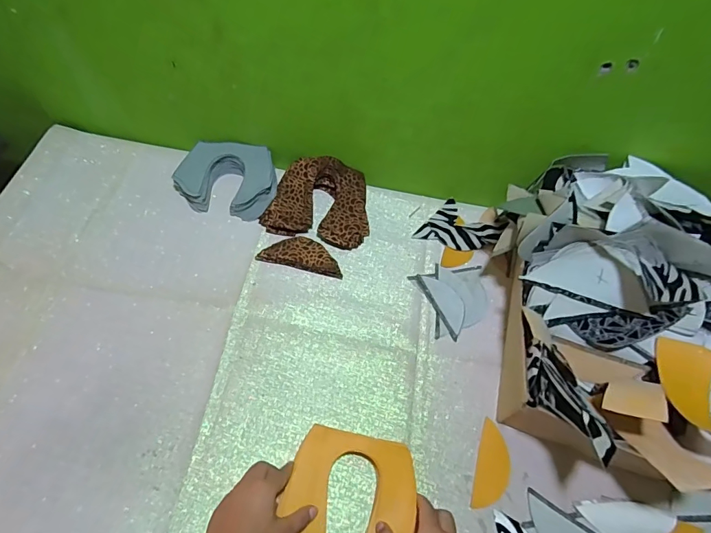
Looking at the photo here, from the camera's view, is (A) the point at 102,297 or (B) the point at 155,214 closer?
(A) the point at 102,297

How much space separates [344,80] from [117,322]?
1.497 ft

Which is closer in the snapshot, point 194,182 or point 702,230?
point 702,230

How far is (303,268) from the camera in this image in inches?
25.31

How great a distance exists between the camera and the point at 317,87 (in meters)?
0.59

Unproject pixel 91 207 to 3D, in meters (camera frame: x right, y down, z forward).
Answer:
(-0.425, -0.096, 0.657)

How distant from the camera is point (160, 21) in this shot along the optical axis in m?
0.53

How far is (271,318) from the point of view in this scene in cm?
59.9

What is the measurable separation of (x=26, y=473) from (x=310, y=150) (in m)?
0.58

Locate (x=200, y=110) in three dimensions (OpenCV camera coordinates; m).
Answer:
(-0.239, -0.239, 0.642)

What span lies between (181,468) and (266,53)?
1.734 ft

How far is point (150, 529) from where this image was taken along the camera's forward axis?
45.8 centimetres

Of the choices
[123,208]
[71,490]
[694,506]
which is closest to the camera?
[71,490]

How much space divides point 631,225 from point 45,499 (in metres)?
0.72

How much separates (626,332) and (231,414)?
47.3 centimetres

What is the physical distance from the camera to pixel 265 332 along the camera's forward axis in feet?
1.93

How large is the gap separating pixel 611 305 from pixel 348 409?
33.2cm

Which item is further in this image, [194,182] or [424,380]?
[194,182]

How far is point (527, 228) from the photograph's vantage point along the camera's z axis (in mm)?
519

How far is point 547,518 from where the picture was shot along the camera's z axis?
521 millimetres

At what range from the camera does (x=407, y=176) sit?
71.0 centimetres

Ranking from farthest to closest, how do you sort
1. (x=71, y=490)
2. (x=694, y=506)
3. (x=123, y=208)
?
(x=123, y=208), (x=694, y=506), (x=71, y=490)

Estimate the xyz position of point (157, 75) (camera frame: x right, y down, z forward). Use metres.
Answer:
(-0.291, -0.281, 0.608)
